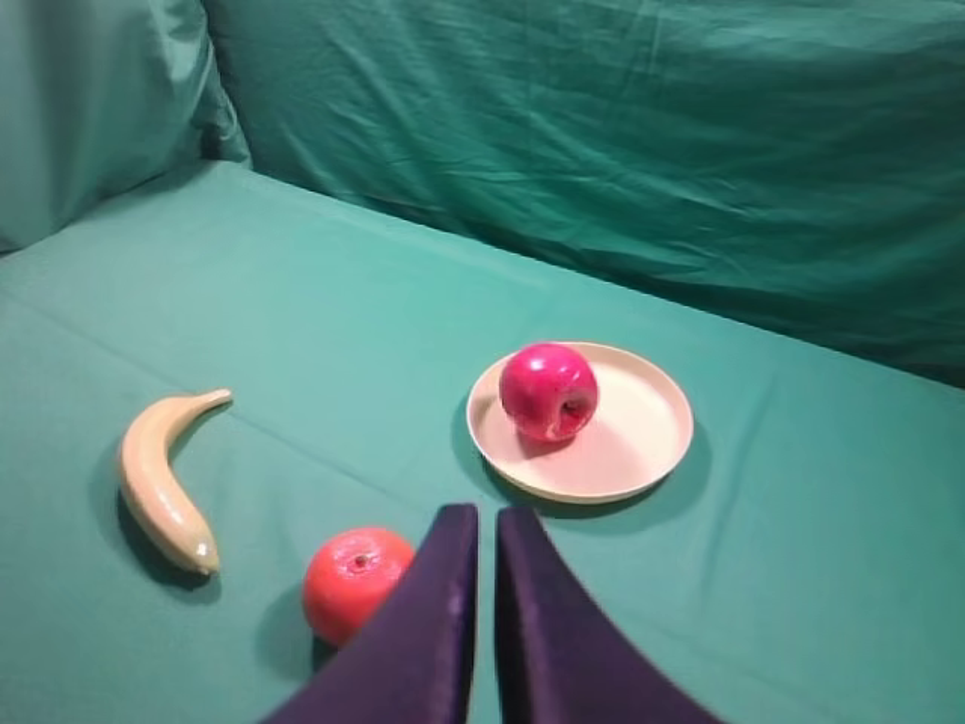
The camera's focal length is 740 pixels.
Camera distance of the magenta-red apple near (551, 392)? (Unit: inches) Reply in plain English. 22.5 inches.
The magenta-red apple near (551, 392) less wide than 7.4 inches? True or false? true
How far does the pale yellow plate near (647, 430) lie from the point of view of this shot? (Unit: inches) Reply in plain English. The pale yellow plate near (647, 430) sits about 24.7 inches away.
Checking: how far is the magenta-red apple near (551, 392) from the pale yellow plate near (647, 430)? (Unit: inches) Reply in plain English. Around 4.3 inches.
